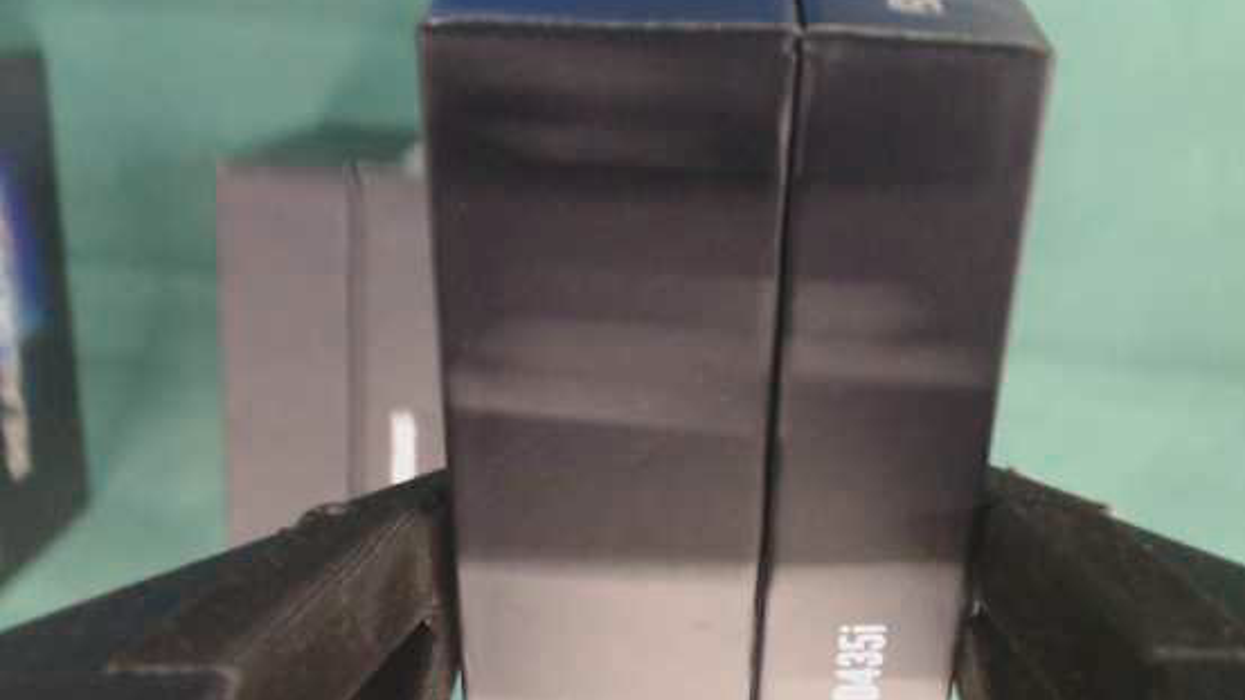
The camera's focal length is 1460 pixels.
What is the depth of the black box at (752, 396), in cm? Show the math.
Actual span ≈ 4.6 cm
Edge pixels: (444, 396), (996, 396)
Span in pixels = 996 - 444 = 552 px
Depth = focal length · actual span / span in pixels = 1460 · 4.6 / 552 = 12.2 cm
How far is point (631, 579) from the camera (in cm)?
13.2
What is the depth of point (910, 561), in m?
0.134
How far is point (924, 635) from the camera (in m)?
0.139
